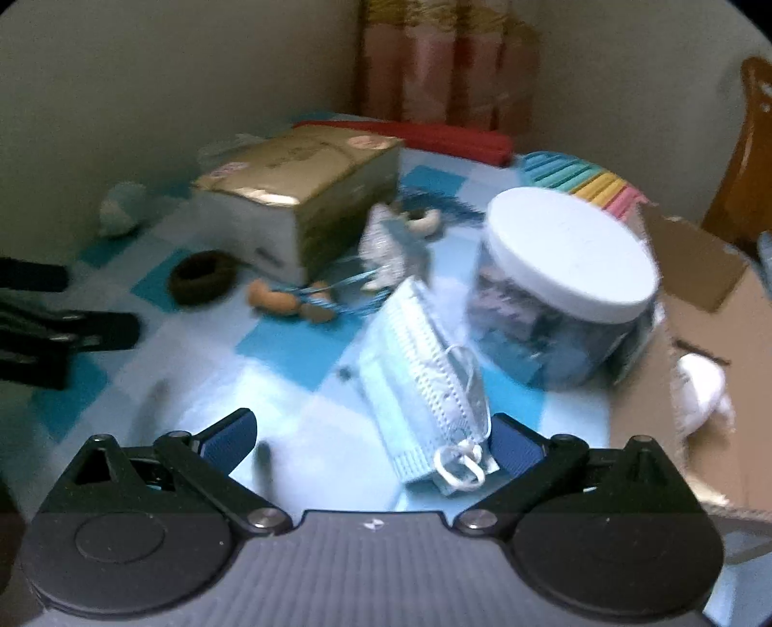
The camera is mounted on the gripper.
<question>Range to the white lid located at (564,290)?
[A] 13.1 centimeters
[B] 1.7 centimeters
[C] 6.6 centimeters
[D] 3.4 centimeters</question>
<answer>A</answer>
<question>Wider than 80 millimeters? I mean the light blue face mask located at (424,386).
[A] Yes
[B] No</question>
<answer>B</answer>
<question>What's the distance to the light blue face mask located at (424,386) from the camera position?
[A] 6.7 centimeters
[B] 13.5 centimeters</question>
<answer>B</answer>
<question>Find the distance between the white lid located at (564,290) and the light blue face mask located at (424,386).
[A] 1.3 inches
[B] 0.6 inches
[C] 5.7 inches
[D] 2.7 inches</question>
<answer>D</answer>
